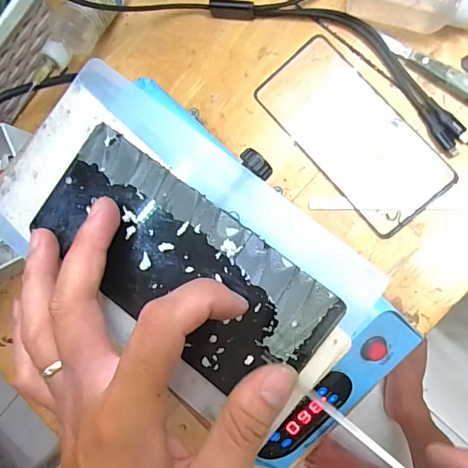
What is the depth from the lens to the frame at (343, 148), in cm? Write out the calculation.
Edge pixels: (286, 61), (423, 211)
Actual size across the line of sight ~ 15.4 cm
Size in the image = sqrt((423 - 286)**2 + (211 - 61)**2) = 203 px
Focal length ~ 420 px
Distance = focal length * actual size / size in the image = 420 * 15.4 / 203 = 31.9 cm
